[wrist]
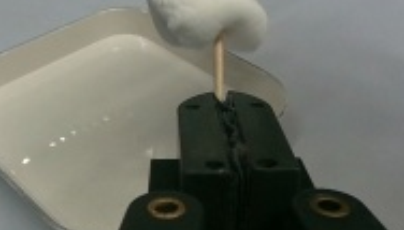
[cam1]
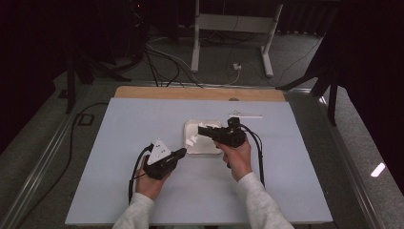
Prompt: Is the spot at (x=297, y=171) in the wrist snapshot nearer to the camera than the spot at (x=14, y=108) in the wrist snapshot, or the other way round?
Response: spot at (x=297, y=171) in the wrist snapshot

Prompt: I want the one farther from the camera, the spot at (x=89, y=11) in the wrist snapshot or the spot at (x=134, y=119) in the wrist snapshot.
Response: spot at (x=89, y=11) in the wrist snapshot

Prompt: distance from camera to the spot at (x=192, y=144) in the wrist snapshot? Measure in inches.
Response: 3.4

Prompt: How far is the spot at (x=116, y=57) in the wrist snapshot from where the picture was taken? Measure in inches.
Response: 12.1

